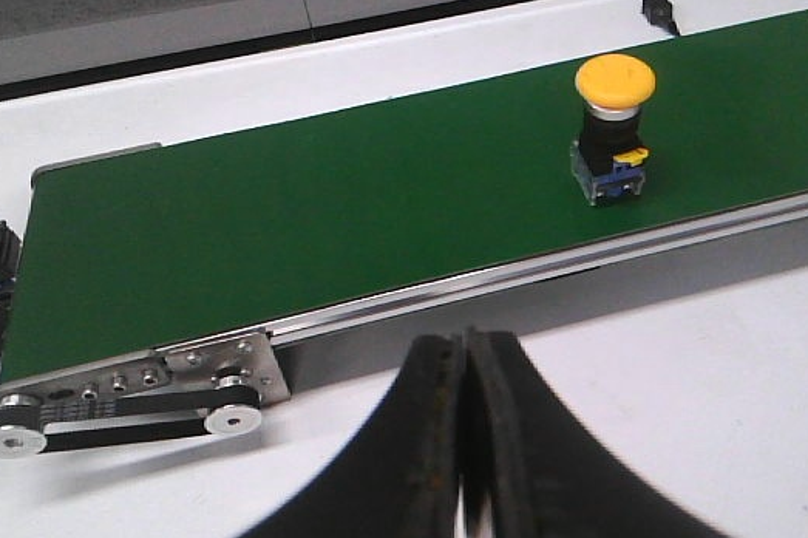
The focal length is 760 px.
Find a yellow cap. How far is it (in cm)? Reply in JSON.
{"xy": [611, 81], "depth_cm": 36.9}
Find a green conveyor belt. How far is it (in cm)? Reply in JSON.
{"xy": [237, 229], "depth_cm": 41.8}
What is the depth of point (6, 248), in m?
0.465
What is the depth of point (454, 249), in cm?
39.8
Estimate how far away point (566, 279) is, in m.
0.467
